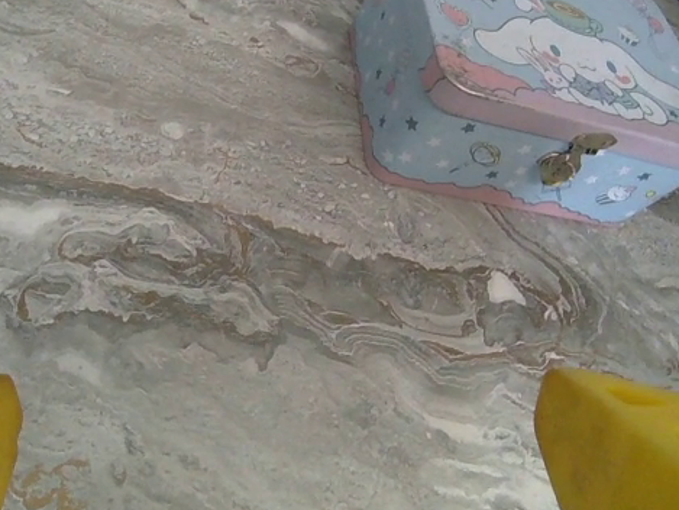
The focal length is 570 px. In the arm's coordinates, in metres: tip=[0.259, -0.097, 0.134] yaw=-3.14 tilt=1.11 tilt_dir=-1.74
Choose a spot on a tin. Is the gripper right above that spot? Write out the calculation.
Tin: pixel (521, 76)
Going straight down, the gripper lands at: (153, 503)
Gap right in the image ≈ 0.130 m
Gap up in the image ≈ 0.165 m
Image right, in the arm's axes = (cos(yaw), sin(yaw)) = (cos(-3.14), sin(-3.14)) = (-1.000, -0.002)
Image up, in the arm's axes = (-sin(yaw), cos(yaw)) = (0.002, -1.000)
Move = gap right × image right + gap up × image up = 0.130 × (-1.000, -0.002) + 0.165 × (0.002, -1.000) = (-0.130, -0.165) m
Target = tip + move = (0.259, -0.097) + (-0.130, -0.165) = (0.129, -0.262) m
Distance to move = √((-0.130)² + (-0.165)²) = 0.210 m
Lined up (within 0.02 m)? 0.210 ≥ 0.02, so no
